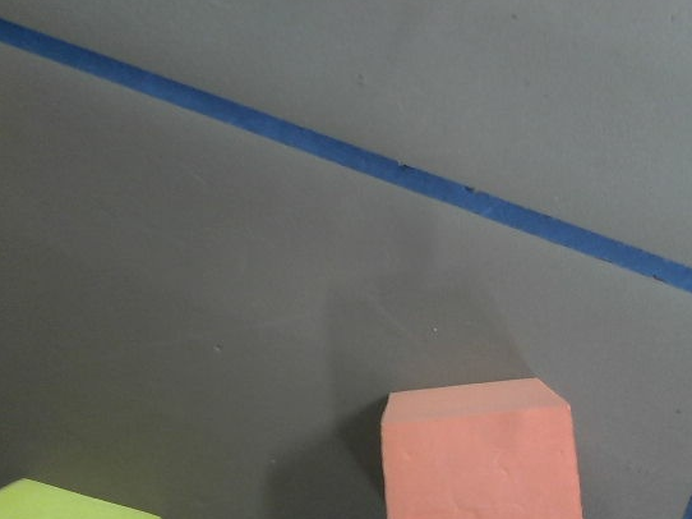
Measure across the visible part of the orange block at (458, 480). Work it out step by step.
Real size ~ 6.0 cm
Endpoints: (386, 487), (577, 469)
Size in the image = sqrt((577 - 386)**2 + (487 - 469)**2) = 192 px
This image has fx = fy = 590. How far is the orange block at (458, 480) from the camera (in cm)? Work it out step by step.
Distance from the camera = focal length * real size / size in the image = 590 * 6.0 / 192 = 18.4 cm
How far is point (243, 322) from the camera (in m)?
0.251
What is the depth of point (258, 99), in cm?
25.5
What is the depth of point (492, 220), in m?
0.252
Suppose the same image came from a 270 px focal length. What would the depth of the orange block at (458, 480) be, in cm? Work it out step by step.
Distance from the camera = focal length * real size / size in the image = 270 * 6.0 / 192 = 8.4 cm
